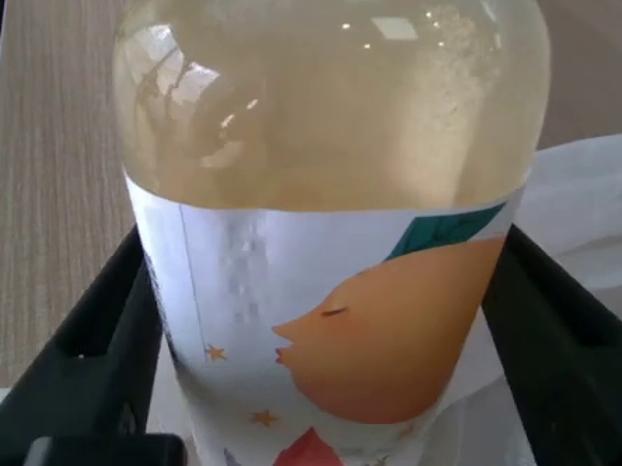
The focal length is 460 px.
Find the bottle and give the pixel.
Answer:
(338, 267)

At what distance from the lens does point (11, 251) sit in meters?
0.22

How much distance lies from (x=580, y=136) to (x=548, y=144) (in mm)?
17

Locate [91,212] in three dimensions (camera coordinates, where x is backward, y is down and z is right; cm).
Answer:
(-23.3, -1.1, -11.6)

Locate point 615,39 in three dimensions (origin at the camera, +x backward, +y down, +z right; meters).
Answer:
(-0.277, -0.112, 0.176)

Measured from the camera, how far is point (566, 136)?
0.731 ft

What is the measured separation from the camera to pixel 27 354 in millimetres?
190

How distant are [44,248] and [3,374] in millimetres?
64

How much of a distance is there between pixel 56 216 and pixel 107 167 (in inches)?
1.55

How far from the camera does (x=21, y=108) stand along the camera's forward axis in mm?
280

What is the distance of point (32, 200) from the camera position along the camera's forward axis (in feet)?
0.78

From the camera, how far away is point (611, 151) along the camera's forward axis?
21.7cm

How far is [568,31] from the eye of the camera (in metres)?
0.28

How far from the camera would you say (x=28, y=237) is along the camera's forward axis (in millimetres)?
224

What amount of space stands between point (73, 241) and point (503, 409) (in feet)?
0.68
